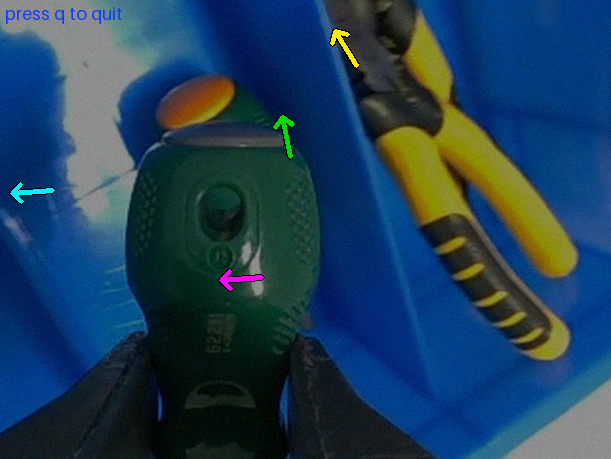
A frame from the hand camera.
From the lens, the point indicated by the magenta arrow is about 12.1 centimeters away.
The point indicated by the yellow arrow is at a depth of 20.9 centimeters.
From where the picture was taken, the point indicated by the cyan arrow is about 20.2 centimeters away.
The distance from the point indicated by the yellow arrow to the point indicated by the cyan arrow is 10.0 centimeters.
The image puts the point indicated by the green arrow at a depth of 21.1 centimeters.
